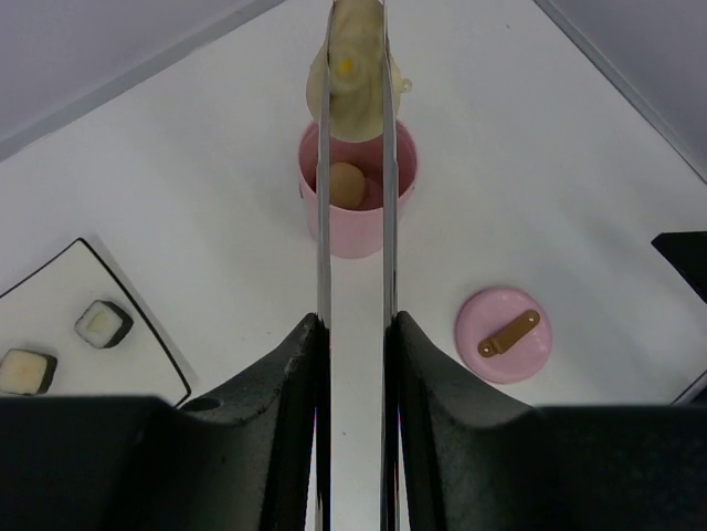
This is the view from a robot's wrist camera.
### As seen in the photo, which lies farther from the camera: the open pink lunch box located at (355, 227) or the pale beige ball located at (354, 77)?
open pink lunch box

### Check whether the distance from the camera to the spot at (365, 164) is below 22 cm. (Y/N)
N

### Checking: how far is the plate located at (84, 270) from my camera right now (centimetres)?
47.3

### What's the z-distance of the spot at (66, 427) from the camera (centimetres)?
3.4

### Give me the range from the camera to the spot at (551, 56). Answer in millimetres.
589

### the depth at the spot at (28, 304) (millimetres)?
466

